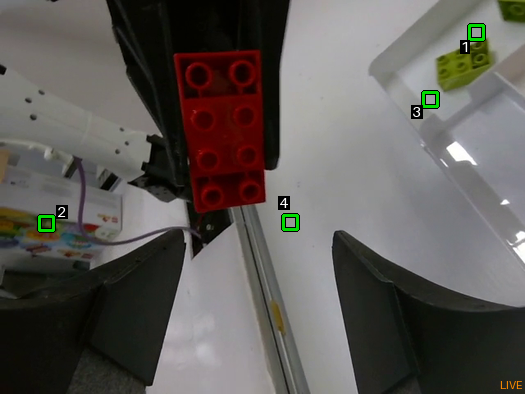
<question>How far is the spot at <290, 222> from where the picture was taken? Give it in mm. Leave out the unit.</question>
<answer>442</answer>
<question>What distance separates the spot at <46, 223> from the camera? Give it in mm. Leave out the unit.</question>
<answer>732</answer>
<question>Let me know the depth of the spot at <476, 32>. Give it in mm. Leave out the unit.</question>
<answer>331</answer>
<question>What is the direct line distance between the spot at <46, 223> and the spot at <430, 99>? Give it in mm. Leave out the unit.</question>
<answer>805</answer>
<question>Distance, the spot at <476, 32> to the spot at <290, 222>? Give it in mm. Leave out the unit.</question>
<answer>300</answer>
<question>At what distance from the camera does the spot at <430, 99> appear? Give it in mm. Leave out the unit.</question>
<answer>345</answer>
